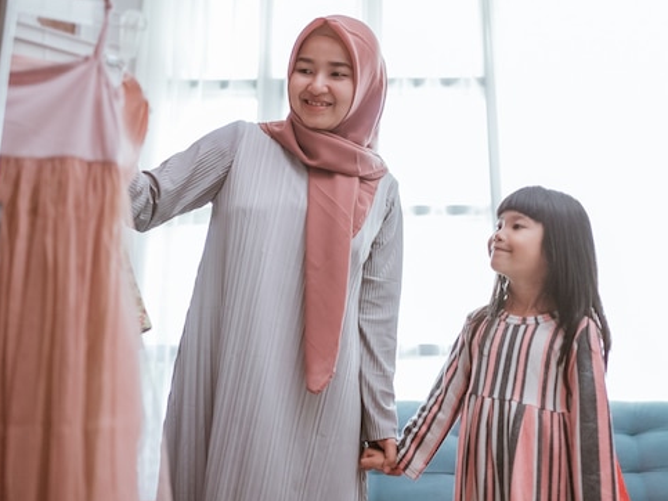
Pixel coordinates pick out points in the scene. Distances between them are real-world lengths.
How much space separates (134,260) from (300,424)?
1.92 m

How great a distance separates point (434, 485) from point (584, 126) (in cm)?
168

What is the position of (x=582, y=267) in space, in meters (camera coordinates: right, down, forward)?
(0.49, 0.03, 1.49)

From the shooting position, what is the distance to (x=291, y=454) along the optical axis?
1.20m

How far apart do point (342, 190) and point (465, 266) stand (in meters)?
1.77

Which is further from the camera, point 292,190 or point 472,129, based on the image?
point 472,129

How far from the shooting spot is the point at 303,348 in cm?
124

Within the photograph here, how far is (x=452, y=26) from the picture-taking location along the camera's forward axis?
10.6 ft

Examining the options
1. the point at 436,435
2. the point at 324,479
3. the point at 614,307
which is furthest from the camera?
the point at 614,307

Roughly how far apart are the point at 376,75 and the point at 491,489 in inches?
31.3

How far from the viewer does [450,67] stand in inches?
126

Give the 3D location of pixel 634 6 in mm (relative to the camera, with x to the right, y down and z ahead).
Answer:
(1283, -1043, 3205)

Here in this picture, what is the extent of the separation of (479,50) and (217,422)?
8.10 feet

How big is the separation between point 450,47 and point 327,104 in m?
1.99

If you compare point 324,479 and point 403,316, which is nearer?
point 324,479

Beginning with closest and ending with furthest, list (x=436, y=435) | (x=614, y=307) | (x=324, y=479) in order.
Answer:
(x=324, y=479), (x=436, y=435), (x=614, y=307)

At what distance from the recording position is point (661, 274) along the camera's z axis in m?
2.95

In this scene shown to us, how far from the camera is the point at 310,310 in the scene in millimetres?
1235

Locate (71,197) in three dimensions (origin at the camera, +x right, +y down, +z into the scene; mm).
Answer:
(-284, -58, 828)

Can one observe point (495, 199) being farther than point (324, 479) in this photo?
Yes

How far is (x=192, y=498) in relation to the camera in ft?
3.91

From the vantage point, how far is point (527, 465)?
4.43 ft

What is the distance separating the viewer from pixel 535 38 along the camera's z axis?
3.19 meters
